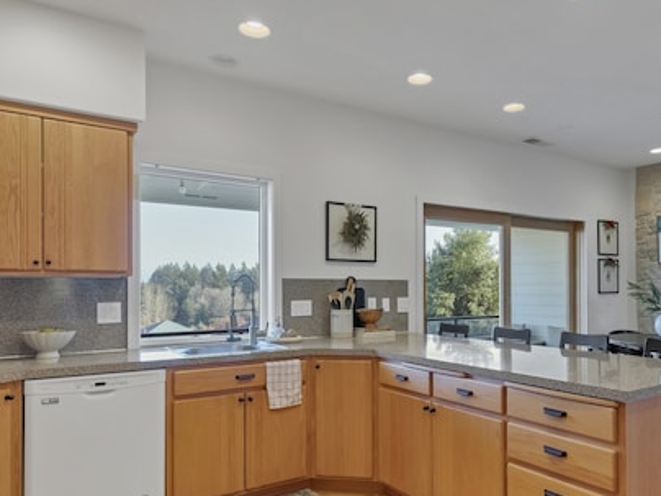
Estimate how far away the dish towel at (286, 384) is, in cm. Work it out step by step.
Endpoints: (283, 360), (283, 409)
Real span ≈ 29.3 cm
Span in pixels = 409 - 360 = 49 px
Focal length ≈ 530 px
Depth = focal length × real span / span in pixels = 530 × 29.3 / 49 = 316.9 cm
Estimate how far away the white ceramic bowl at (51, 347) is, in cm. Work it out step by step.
Endpoints: (20, 334), (75, 334)
Real span ≈ 28.9 cm
Span in pixels = 75 - 20 = 55 px
Depth = focal length × real span / span in pixels = 530 × 28.9 / 55 = 278.5 cm
